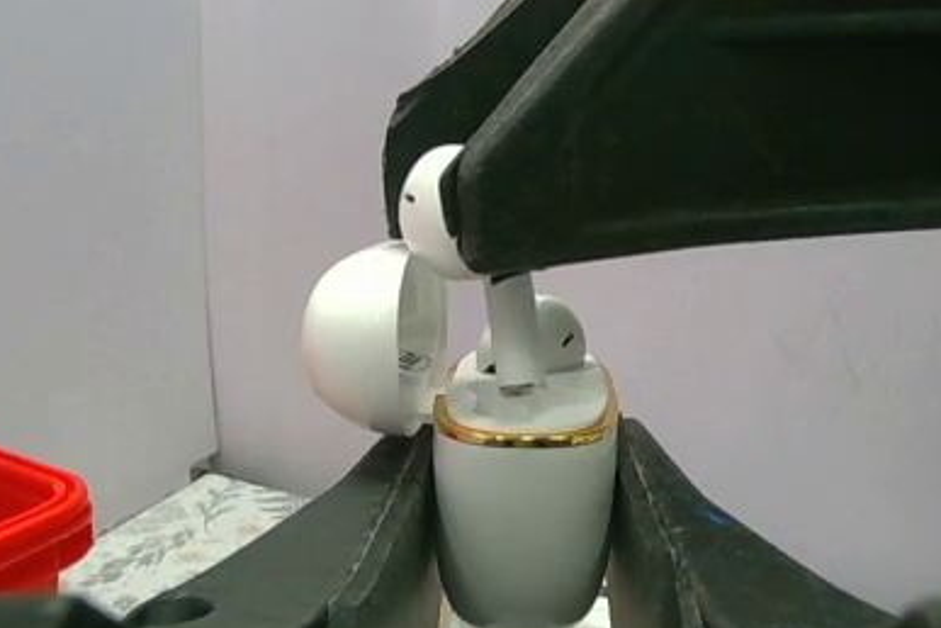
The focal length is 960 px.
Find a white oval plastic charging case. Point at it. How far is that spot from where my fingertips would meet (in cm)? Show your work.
Where the fingertips would meet: pixel (526, 433), depth ≈ 14.9 cm
White oval plastic charging case: pixel (531, 461), depth ≈ 11.1 cm
Forward = object depth - fingertip depth = 11.1 - 14.9 = -3.8 cm
Right of the fingertips ≈ 0.1 cm
Down from the fingertips ≈ -0.1 cm
Total distance = √(forward² + right² + down²) = √((-3.8)² + 0.1² + (-0.1)²) = 3.8 cm
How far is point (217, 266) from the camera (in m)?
0.908
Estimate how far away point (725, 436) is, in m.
0.758
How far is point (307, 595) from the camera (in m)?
0.079
